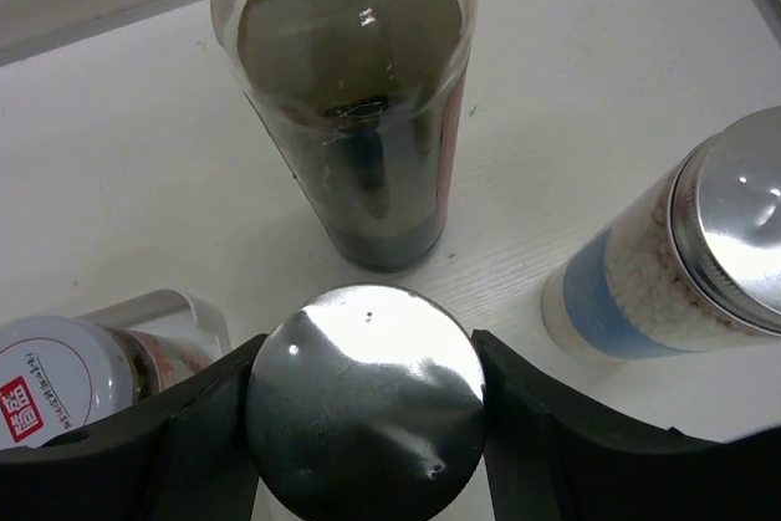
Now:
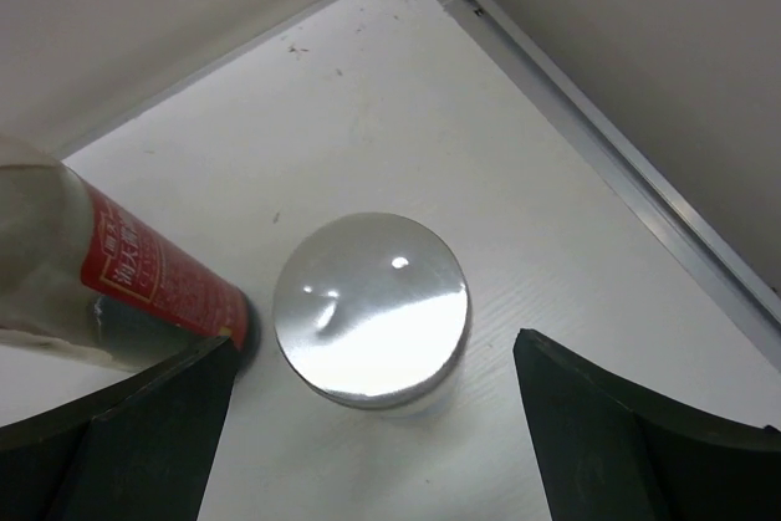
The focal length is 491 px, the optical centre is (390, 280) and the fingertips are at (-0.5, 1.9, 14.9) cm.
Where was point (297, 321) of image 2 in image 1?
[728, 211]
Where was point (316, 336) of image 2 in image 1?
[751, 233]
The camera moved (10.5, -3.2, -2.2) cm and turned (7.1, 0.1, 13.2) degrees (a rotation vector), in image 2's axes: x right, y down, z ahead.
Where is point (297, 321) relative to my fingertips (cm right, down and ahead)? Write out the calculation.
In image 1: (728, 211)
Lens distortion: small
Corrected for the turn = (728, 211) rotated by (-7.1, -0.1, -13.2) degrees = (703, 198)
Disparity in x = 703 - 297 = 406 px
Pixels from centre = 703 - 390 = 313 px
Depth = (focal length * move right - pixels from centre * move ahead) / disparity = (491 * 10.5 - 313 * (-2.2)) / 406 = (5155.5 - (-688.6)) / 406 = 5844.1 / 406 = 14.4 cm
Right of the camera = (x - centre x) * depth / focal length = (297 - 390) * 14.4 / 491 = -2.7 cm
Down from the camera = (y - centre y) * depth / focal length = (321 - 280) * 14.4 / 491 = 1.2 cm
From the fingertips = (right, down, depth) - fingertips = (-2.7, 1.2, 14.4) - (-0.5, 1.9, 14.9) = (-2.2, -0.7, -0.5) cm
Would closing now pinch that exact spot? maybe
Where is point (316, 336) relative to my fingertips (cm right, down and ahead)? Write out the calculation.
In image 1: (751, 233)
Lens distortion: small
Corrected for the turn = (751, 233) rotated by (-7.1, -0.1, -13.2) degrees = (731, 214)
Disparity in x = 731 - 316 = 415 px
Pixels from centre = 731 - 390 = 341 px
Depth = (focal length * move right - pixels from centre * move ahead) / disparity = (491 * 10.5 - 341 * (-2.2)) / 415 = (5155.5 - (-750.2)) / 415 = 5905.7 / 415 = 14.2 cm
Right of the camera = (x - centre x) * depth / focal length = (316 - 390) * 14.2 / 491 = -2.1 cm
Down from the camera = (y - centre y) * depth / focal length = (336 - 280) * 14.2 / 491 = 1.6 cm
From the fingertips = (right, down, depth) - fingertips = (-2.1, 1.6, 14.2) - (-0.5, 1.9, 14.9) = (-1.6, -0.3, -0.7) cm
Would closing now pinch that exact spot? yes
